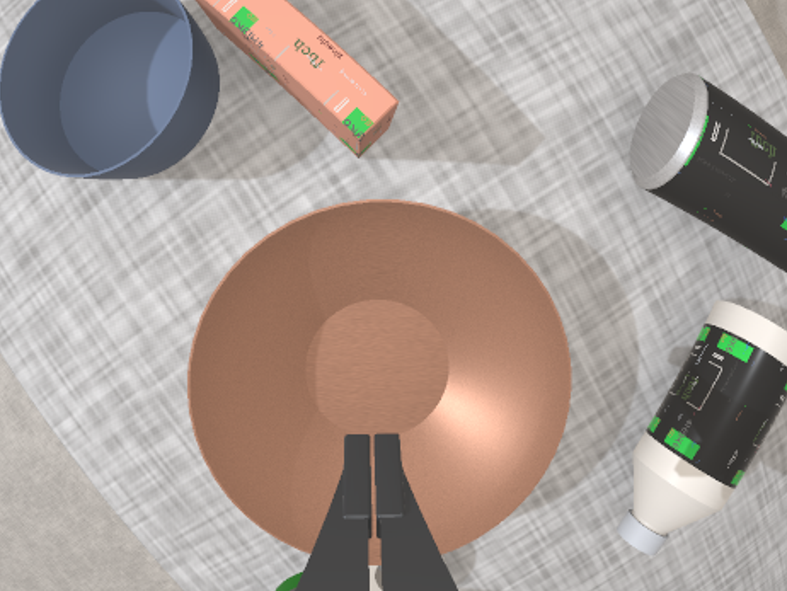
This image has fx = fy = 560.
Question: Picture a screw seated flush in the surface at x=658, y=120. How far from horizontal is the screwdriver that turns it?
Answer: 0 degrees

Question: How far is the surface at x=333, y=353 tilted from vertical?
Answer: 90 degrees

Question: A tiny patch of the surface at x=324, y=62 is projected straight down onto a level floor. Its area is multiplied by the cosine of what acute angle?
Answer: 0 degrees

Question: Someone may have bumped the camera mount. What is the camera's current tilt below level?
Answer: 81 degrees

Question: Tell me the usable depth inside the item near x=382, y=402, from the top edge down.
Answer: 5.0 centimetres

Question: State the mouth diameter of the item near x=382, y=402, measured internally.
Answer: 17.0 centimetres

